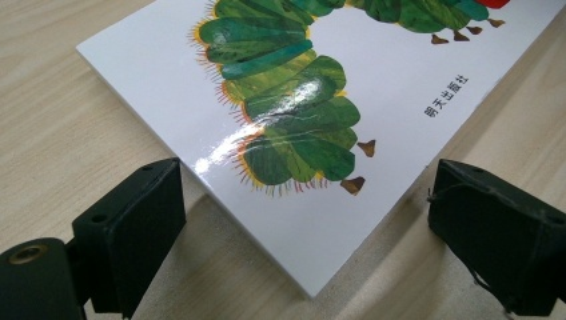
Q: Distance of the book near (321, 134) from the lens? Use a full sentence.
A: The z-distance from the camera to the book near (321, 134) is 93 mm.
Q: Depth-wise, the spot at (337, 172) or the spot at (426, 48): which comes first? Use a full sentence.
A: Of the spot at (337, 172) and the spot at (426, 48), the camera is closer to the spot at (337, 172).
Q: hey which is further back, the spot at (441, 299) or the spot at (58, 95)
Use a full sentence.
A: Comparing the spot at (441, 299) with the spot at (58, 95), the object at greater depth is the spot at (58, 95).
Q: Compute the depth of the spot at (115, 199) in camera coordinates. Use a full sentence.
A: By my estimate, the spot at (115, 199) is 64 mm from the camera.
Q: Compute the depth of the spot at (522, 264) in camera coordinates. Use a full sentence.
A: Along the camera's viewing axis, the spot at (522, 264) is 62 mm out.
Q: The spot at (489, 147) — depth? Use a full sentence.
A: Measured from the camera, the spot at (489, 147) is 114 mm away.
